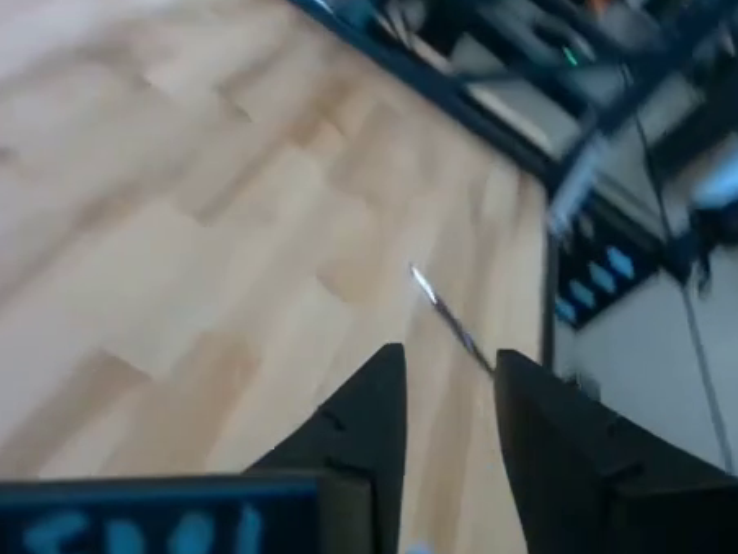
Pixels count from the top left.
### Depth estimate for pixel (340, 102), please. I need it in cm. Return JSON.
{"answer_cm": 61.9}

### Depth estimate for pixel (159, 391), please. I need it in cm. Return JSON.
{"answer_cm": 31.5}

### Depth estimate for pixel (683, 530), please. I need it in cm. Return JSON.
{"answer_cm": 4.5}

### Depth estimate for pixel (320, 461), please. I need it in cm. Return JSON.
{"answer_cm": 6.2}

### Depth estimate for pixel (420, 154), please. I need it in cm. Return JSON.
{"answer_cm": 63.8}

### Depth estimate for pixel (263, 195), please. I need it in cm. Return JSON.
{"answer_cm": 46.1}

### Q: distance between pixel (193, 466) and pixel (263, 195)? I need it in cm. Return JSON.
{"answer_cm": 23.8}

### What's the distance from my viewpoint to pixel (193, 466)? I need it in cm. Return JSON.
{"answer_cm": 29.8}

